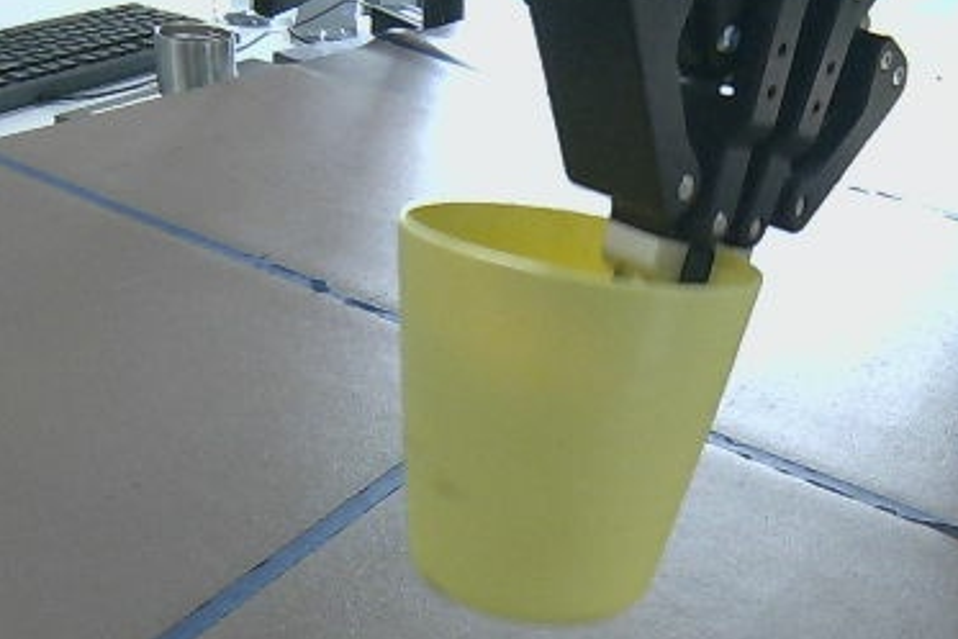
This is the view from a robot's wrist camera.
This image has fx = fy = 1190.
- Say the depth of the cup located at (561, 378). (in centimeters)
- Around 25.1 cm.
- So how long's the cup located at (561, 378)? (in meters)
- Around 0.100 m.
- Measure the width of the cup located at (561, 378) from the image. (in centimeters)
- Around 7.1 cm.
